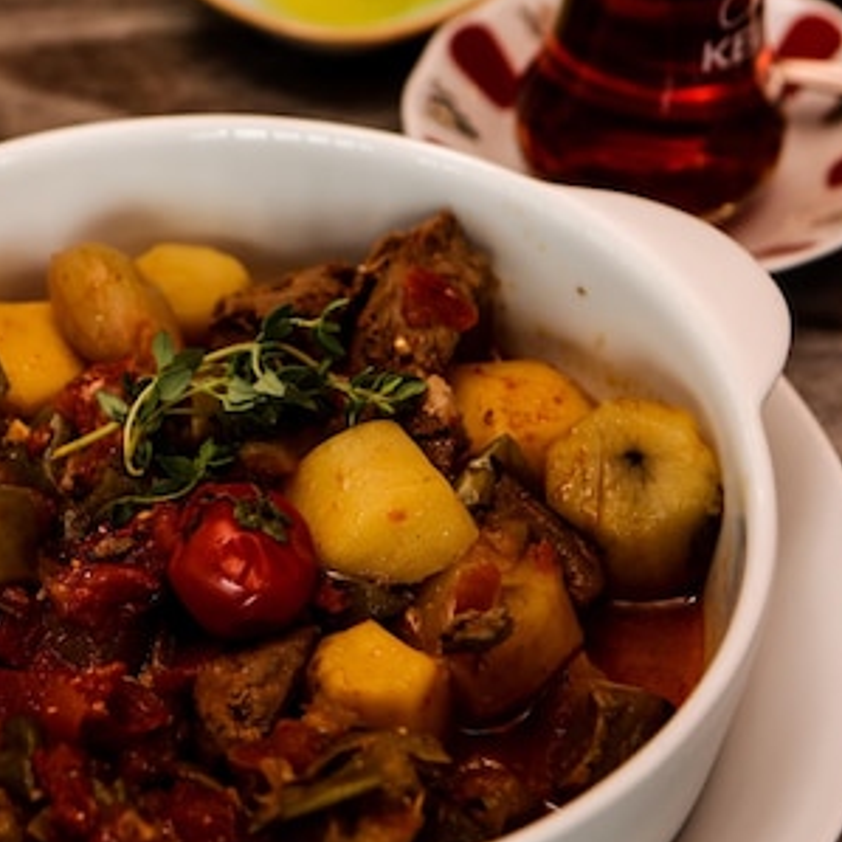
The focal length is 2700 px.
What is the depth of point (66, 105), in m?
0.662
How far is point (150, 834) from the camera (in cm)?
39.8
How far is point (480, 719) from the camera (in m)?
0.443
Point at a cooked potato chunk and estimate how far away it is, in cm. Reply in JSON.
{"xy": [381, 505], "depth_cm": 45.0}
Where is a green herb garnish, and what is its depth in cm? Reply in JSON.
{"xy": [237, 401], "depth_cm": 45.9}
